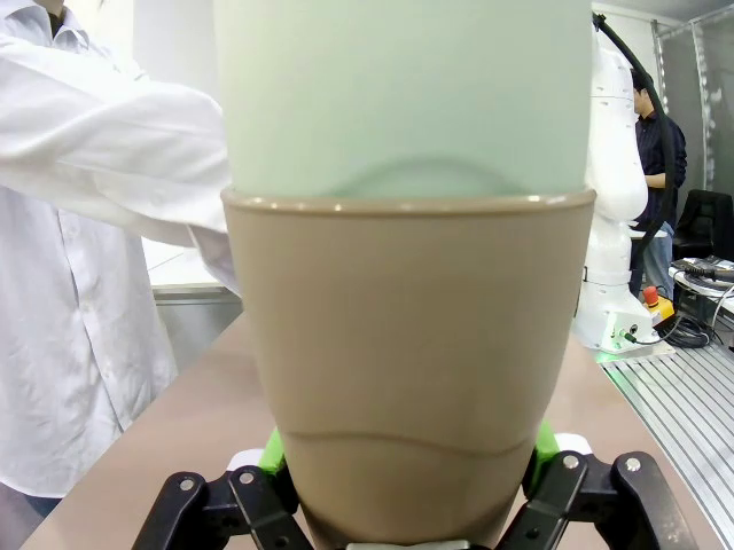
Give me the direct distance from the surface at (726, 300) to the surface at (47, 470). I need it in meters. 1.398 meters
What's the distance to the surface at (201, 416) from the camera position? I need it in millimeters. 458 millimeters
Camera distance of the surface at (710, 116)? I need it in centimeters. 282.2 centimeters
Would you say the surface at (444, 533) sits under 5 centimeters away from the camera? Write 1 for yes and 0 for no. 0
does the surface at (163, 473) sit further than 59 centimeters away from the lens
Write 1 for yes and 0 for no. 0
